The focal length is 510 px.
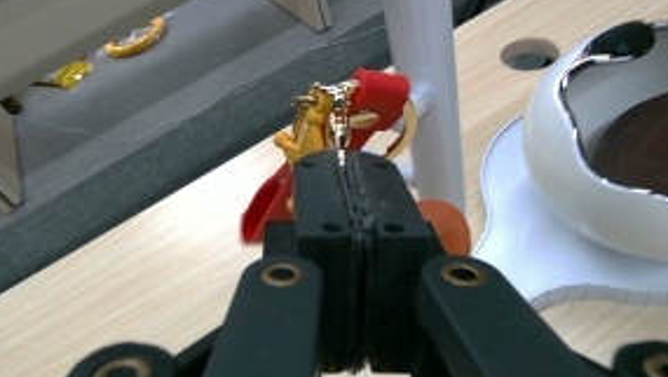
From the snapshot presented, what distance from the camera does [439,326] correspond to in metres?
0.069

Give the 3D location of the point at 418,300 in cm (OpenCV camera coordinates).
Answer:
(1.3, 1.7, 7.9)

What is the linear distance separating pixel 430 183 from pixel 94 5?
4.743 feet

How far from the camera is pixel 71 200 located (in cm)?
151.4

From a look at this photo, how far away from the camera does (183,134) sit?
1.612 meters

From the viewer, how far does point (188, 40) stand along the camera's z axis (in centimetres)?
202.6

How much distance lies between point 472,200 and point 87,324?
30.2cm

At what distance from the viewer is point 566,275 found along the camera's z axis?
308mm

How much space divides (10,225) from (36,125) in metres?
0.530

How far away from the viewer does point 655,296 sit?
0.295 meters

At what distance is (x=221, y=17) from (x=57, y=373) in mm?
1955

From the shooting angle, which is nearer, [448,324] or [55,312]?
[448,324]

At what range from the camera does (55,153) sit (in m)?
1.702

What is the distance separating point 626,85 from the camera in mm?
320

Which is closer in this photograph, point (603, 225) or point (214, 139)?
point (603, 225)

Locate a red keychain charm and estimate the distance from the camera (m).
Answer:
[362, 106], 0.150 m

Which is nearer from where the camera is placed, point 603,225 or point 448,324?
point 448,324

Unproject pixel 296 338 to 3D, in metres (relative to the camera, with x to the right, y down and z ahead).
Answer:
(-0.005, 0.018, 0.061)
